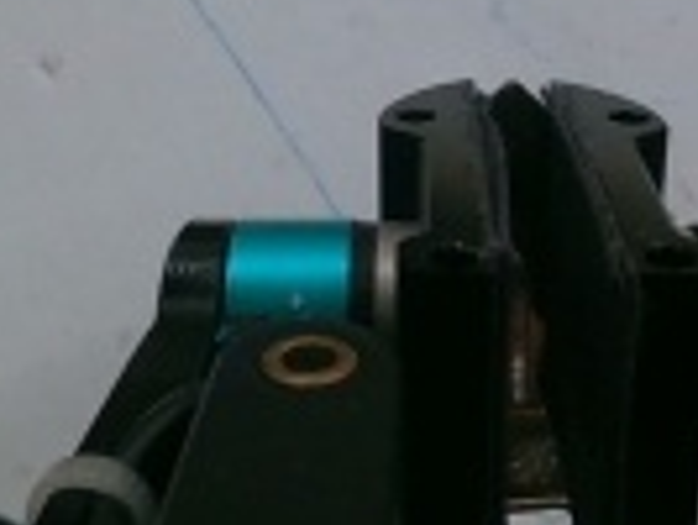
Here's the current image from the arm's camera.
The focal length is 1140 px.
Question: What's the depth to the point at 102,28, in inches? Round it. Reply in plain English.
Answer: The range from the camera to the point at 102,28 is 9 inches.

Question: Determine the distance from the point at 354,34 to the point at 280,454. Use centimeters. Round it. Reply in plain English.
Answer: Measured point to point, the point at 354,34 and the point at 280,454 are 17 centimeters apart.

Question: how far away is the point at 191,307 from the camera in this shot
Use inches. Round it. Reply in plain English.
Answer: The point at 191,307 has a depth from the camera of 3 inches.

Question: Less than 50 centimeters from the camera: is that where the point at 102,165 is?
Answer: yes

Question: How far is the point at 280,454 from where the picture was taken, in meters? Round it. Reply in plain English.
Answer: Seen from the camera, the point at 280,454 lies at a depth of 0.06 meters.

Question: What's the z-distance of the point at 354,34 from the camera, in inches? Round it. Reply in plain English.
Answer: The range from the camera to the point at 354,34 is 9 inches.

